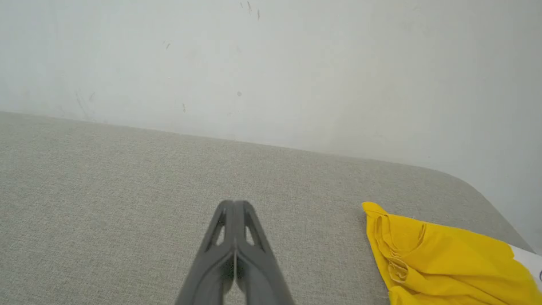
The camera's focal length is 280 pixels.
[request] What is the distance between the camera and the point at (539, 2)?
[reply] It's about 509 millimetres away.
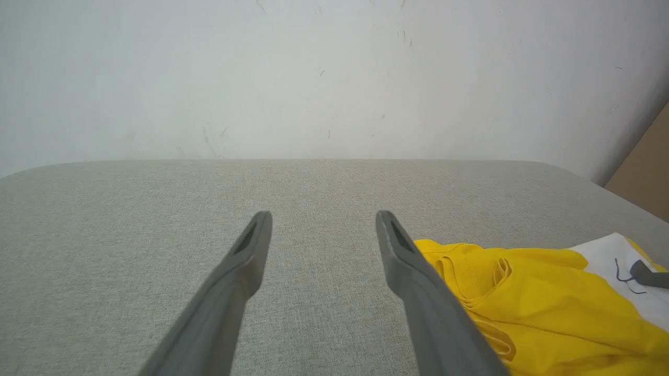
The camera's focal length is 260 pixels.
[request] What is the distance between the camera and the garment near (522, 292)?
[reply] It's about 191 millimetres away.
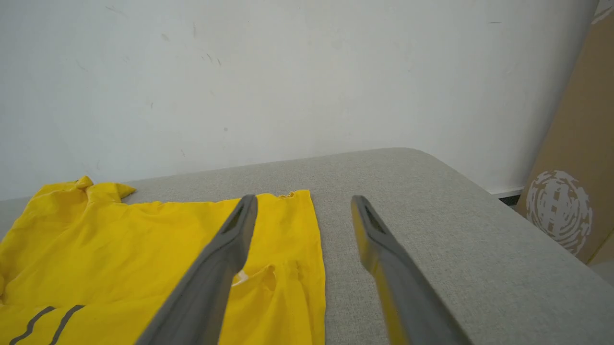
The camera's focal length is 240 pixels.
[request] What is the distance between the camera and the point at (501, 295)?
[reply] It's about 203 millimetres away.
